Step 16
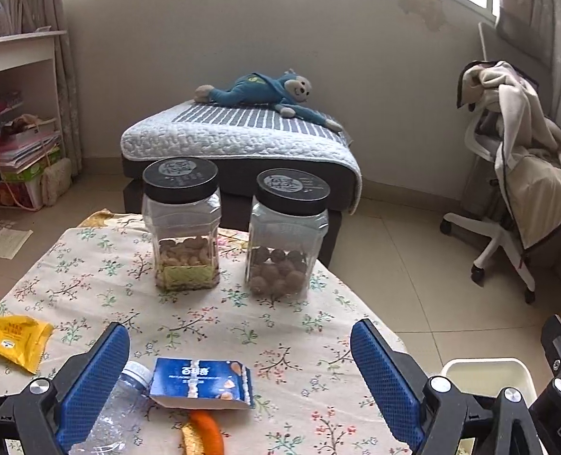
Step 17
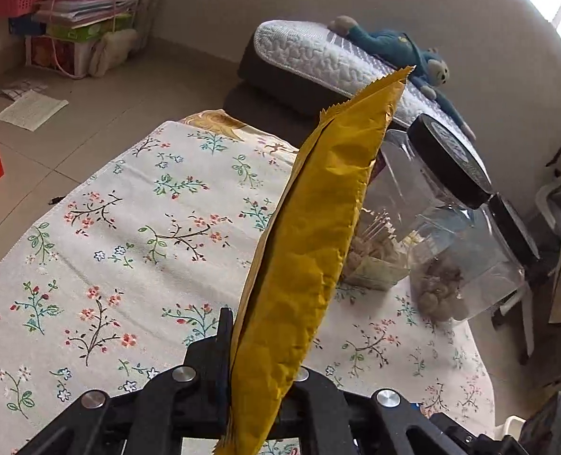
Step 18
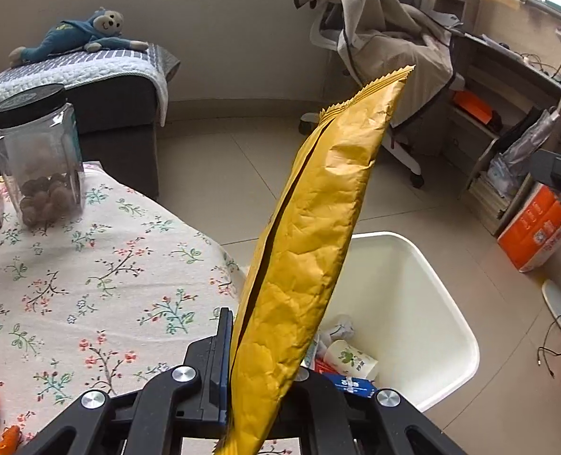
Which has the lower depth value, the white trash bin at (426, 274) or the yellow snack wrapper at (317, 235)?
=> the yellow snack wrapper
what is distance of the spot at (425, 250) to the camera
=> approx. 82.0cm
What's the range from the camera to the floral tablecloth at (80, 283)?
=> approx. 23.2cm
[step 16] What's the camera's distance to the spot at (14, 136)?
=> approx. 71.5cm
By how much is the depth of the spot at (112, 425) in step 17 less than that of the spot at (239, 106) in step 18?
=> 117.5cm
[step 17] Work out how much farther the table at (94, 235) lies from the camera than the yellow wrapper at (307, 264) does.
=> approx. 13.9cm
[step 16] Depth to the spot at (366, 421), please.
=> approx. 26.3cm
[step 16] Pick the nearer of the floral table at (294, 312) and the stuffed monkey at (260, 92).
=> the floral table
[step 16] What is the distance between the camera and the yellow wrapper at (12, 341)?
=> approx. 23.8cm
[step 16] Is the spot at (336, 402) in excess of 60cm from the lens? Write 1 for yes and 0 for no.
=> 0
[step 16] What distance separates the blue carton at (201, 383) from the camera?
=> approx. 25.5cm
